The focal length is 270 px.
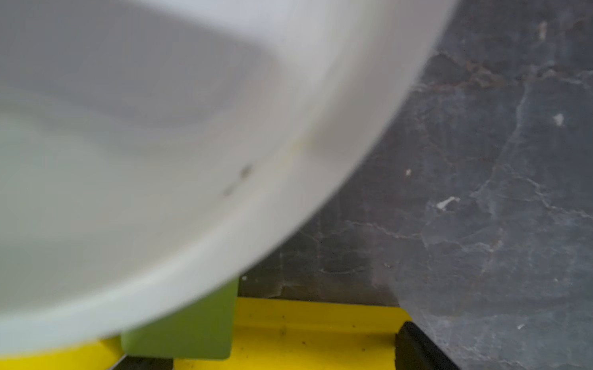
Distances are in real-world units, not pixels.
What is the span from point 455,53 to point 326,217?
6.7 centimetres

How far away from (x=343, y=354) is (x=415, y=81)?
0.093 m

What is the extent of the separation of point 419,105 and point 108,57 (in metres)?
0.099

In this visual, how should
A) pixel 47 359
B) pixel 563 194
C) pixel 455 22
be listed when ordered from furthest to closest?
1. pixel 563 194
2. pixel 455 22
3. pixel 47 359

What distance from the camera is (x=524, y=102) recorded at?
101 mm

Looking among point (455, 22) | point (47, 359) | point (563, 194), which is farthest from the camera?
point (563, 194)

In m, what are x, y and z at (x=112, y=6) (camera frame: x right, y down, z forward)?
(-0.051, -0.046, 0.073)

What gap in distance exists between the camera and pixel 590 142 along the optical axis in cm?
10.8

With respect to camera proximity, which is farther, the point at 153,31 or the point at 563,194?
the point at 563,194

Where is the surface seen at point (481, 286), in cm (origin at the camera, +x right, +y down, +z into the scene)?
(7.8, 4.1, 11.8)

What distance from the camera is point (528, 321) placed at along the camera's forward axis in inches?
4.95

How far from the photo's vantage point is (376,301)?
113mm

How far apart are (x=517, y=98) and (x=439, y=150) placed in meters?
0.031

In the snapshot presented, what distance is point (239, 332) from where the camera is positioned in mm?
90

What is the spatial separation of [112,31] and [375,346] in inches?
5.02

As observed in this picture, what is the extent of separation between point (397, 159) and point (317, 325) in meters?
0.063

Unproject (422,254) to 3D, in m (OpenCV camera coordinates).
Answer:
(0.050, 0.026, 0.110)

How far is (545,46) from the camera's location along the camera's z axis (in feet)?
0.318

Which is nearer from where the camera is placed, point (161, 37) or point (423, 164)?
point (161, 37)

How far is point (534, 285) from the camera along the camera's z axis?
121 mm

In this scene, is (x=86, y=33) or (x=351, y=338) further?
(x=351, y=338)

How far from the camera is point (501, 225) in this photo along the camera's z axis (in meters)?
0.112

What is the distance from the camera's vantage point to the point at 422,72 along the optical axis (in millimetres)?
93
